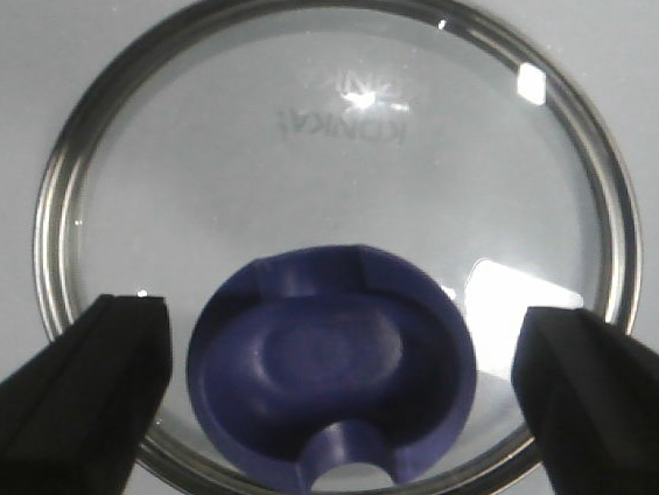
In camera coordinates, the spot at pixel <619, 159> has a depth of 6.3 in.
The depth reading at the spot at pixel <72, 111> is 6.4 in.
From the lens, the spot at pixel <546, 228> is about 6.8 in away.
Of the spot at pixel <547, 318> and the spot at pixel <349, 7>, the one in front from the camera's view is the spot at pixel <547, 318>.
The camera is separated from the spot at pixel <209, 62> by 6.4 in.
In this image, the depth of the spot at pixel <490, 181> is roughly 6.7 in.
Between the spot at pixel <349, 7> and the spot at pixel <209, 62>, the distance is 1.7 in.
